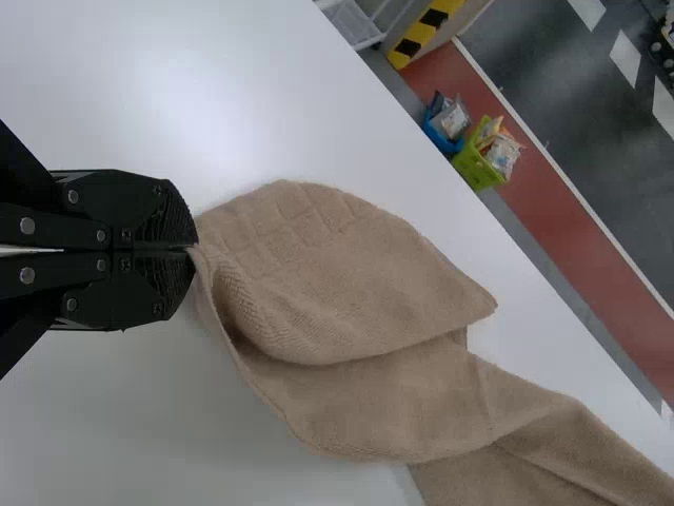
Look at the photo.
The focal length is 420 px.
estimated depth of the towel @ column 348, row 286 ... 35.9 centimetres
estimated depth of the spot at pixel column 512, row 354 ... 47.1 centimetres
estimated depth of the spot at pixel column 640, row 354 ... 243.6 centimetres
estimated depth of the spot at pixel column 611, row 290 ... 256.7 centimetres
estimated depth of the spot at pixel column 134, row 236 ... 14.5 centimetres
